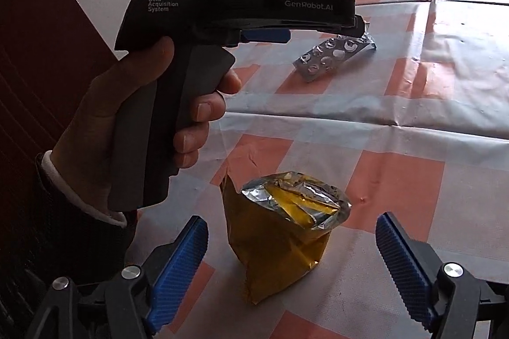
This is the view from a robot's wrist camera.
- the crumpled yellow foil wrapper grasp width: 5.4 cm
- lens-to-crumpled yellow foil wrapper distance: 11.4 cm
